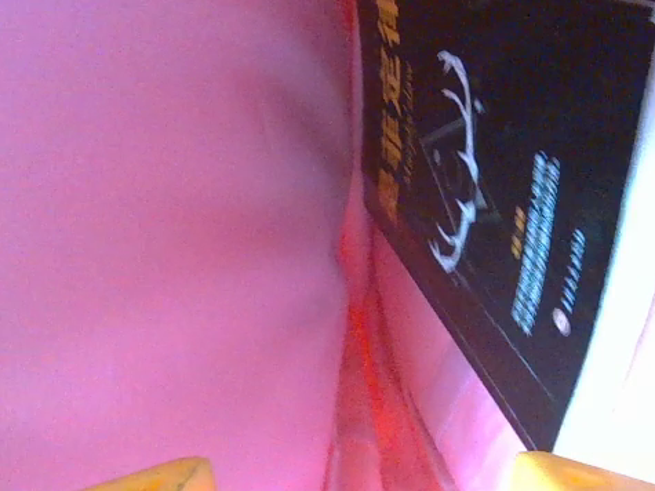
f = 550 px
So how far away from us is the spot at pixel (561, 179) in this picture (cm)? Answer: around 13.9 cm
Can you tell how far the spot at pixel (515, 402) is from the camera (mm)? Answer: around 187 mm
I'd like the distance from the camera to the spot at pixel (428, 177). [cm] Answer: around 21.4 cm
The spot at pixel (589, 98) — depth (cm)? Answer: around 12.4 cm
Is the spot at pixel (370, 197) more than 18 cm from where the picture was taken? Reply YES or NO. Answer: YES
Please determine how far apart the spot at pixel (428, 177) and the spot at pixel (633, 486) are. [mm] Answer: around 155 mm
